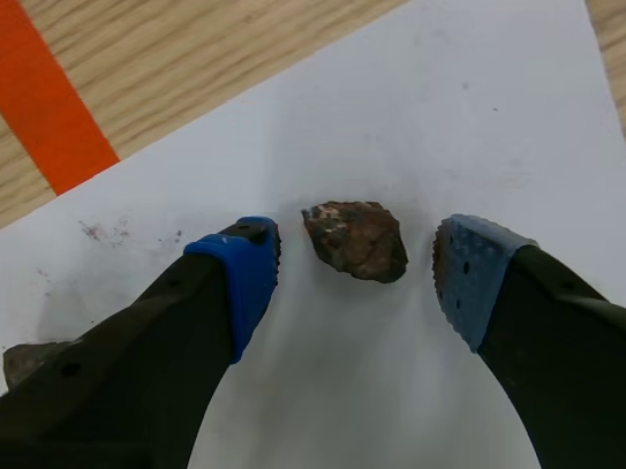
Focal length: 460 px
<question>Could you estimate how far the rough brown mineral at pixel [355, 240] is from the camera? Roughly is fine.</question>
<answer>103 mm</answer>
<question>At what distance from the camera does the spot at [89, 14] appear? Roughly is fine.</question>
<answer>108 mm</answer>
<question>How far does the white paper at pixel [443, 104] lie from the point of view of this shot? Roughly is fine.</question>
<answer>114 mm</answer>
<question>Find which of the spot at [339, 345] and the spot at [381, 80] lies farther from the camera.</question>
<answer>the spot at [339, 345]</answer>
<question>Of the spot at [581, 436] and the spot at [462, 322], which one is farther from the camera?</question>
<answer>the spot at [462, 322]</answer>
<question>What's the spatial distance between the spot at [348, 130] and the rough brown mineral at pixel [355, 240]? Roughly is fine.</question>
<answer>30 mm</answer>
